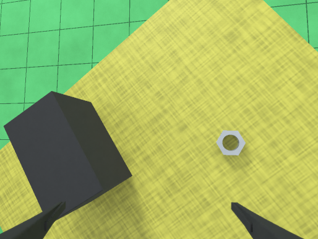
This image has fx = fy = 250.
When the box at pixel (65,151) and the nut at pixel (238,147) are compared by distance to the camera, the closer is the box.
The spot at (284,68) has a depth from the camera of 28.0cm.
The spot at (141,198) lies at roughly 30.2cm from the camera.
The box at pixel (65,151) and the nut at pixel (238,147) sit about 17.3cm from each other.
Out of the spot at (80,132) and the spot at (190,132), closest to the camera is the spot at (80,132).
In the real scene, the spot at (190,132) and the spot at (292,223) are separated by 13.7cm, point to point.
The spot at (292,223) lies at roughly 27.0cm from the camera.
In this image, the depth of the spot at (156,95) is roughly 30.7cm.
